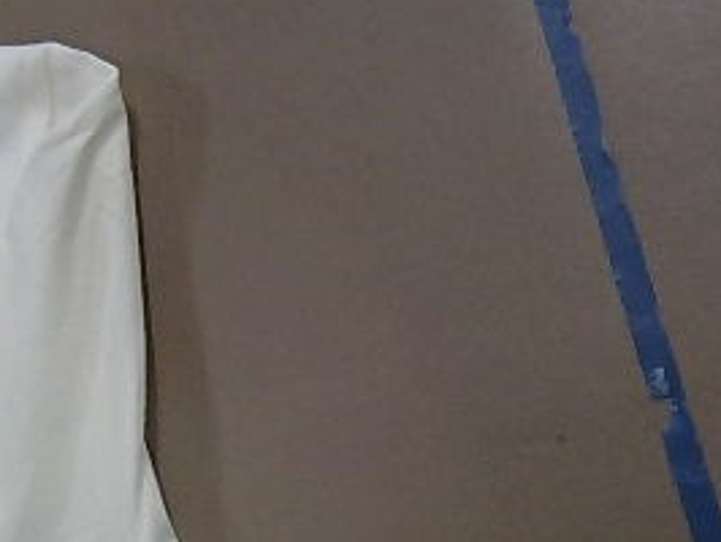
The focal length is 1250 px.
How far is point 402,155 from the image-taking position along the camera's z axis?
0.405 m

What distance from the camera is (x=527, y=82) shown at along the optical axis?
1.302 ft

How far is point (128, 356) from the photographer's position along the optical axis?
16.24 inches

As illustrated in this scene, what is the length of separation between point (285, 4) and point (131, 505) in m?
0.173

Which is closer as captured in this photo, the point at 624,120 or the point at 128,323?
the point at 624,120

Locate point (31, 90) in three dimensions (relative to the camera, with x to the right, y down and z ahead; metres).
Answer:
(-0.115, -0.063, 0.447)

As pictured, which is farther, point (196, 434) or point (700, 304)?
point (196, 434)

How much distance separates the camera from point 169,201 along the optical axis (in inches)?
16.87

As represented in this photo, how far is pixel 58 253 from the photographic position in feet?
1.399

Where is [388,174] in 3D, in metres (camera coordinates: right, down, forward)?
(0.009, -0.030, 0.405)

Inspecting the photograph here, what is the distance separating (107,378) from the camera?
415mm

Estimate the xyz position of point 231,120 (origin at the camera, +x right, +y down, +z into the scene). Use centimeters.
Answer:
(-4.3, -5.0, 42.6)

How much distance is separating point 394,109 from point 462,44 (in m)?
0.029

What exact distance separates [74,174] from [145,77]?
4.4 centimetres

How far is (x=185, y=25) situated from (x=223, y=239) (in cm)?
7.7

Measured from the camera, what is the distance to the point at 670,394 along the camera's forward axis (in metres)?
0.366

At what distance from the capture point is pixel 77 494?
41.2cm

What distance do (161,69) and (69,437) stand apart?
0.425 ft

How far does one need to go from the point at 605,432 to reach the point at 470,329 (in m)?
0.052

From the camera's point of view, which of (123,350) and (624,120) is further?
(123,350)

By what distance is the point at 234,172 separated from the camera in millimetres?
423
